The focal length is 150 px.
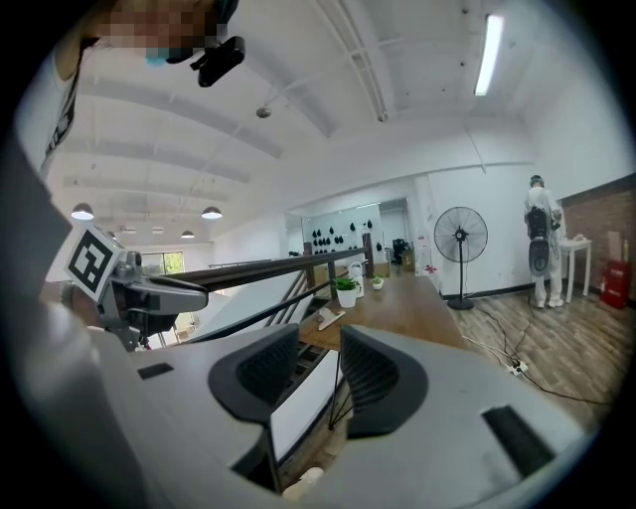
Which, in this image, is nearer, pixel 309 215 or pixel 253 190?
pixel 253 190

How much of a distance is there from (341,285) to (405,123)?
126.80 inches

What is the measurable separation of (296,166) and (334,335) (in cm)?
378.3

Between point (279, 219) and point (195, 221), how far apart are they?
3910mm

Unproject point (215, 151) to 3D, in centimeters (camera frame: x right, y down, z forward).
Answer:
(-236.8, -216.8, 256.2)

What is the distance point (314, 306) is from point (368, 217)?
307.7 cm

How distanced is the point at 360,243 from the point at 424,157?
9.883ft

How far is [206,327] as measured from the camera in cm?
146.8

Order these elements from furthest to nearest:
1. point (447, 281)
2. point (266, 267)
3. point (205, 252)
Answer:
point (205, 252) > point (447, 281) > point (266, 267)

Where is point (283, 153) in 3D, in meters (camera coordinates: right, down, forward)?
(-0.984, -2.515, 3.498)

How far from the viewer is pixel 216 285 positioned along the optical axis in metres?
0.447

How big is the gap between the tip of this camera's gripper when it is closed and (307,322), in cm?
59.1

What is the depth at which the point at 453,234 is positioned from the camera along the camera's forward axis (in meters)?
1.709

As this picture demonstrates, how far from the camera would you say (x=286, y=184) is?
3582 mm

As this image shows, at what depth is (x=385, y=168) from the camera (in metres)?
2.361

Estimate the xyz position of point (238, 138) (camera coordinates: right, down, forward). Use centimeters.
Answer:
(-170.2, -228.1, 244.5)

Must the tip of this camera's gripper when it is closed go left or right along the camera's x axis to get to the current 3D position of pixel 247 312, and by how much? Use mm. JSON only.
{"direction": "left", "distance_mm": 1098}

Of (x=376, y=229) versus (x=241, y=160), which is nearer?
(x=241, y=160)

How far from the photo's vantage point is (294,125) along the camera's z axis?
2562 mm

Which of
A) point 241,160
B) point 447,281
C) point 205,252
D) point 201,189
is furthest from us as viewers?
point 205,252

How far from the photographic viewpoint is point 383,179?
2.389m

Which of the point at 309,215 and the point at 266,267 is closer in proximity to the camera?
the point at 266,267

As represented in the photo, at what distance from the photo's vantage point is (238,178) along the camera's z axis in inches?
149.02

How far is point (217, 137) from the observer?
2.275 metres

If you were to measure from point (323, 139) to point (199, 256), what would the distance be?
19.670 ft

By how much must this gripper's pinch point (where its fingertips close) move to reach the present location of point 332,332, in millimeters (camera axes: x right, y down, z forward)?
(51, 268, 412)

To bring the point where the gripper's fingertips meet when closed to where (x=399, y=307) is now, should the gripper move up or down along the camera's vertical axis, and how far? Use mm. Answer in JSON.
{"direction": "down", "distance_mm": 232}
